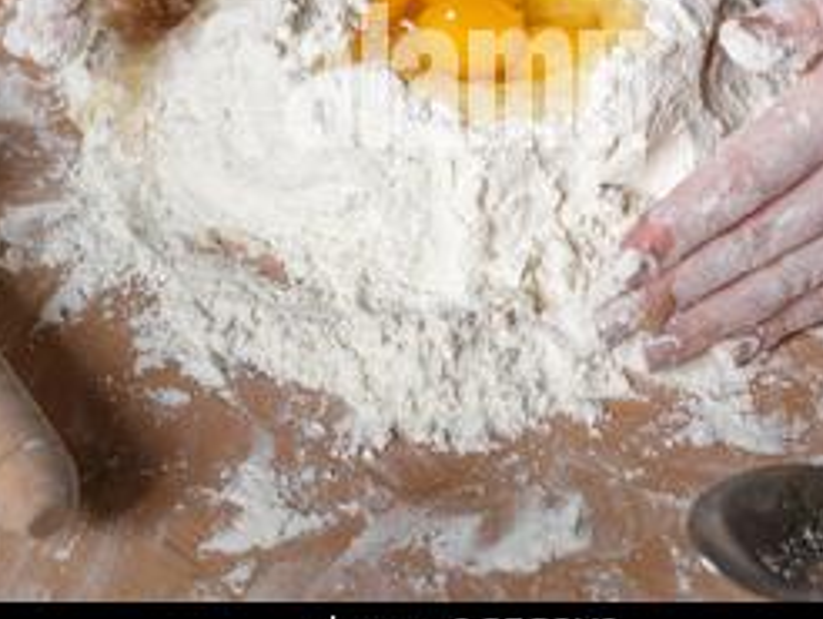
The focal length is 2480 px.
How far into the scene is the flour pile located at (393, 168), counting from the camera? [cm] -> 75.3
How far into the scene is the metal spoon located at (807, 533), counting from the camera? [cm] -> 70.1
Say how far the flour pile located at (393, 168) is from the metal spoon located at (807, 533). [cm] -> 16.5
